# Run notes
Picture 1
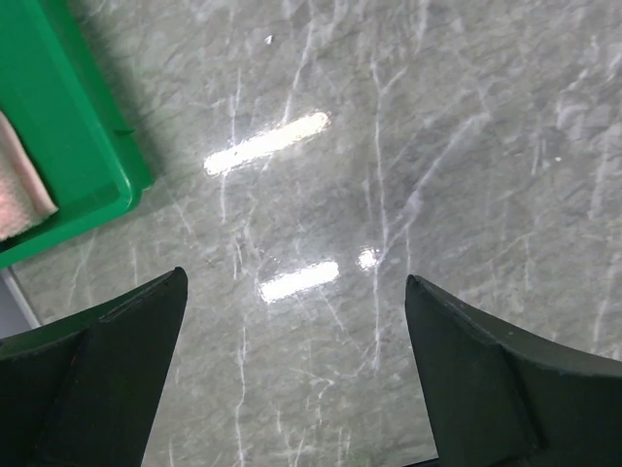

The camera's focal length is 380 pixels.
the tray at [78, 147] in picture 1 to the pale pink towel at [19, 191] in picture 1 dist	6.1 centimeters.
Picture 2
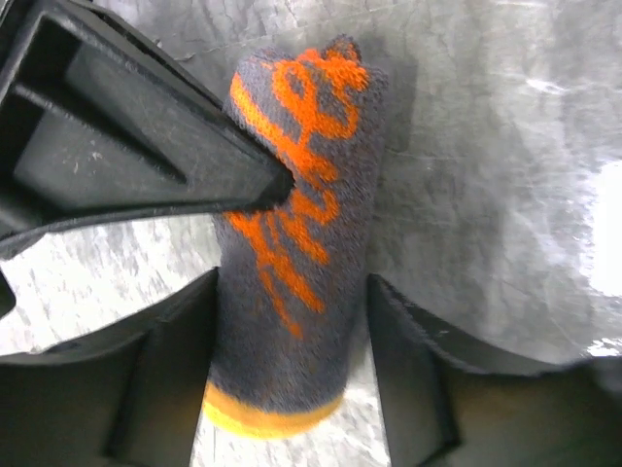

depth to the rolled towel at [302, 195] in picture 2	11.7 centimeters.
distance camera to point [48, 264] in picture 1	37.4 centimeters.
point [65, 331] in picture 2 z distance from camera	26.8 centimeters.
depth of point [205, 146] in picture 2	11.4 centimeters.
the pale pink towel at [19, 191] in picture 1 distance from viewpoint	32.5 centimeters.
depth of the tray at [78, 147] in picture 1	33.8 centimeters.
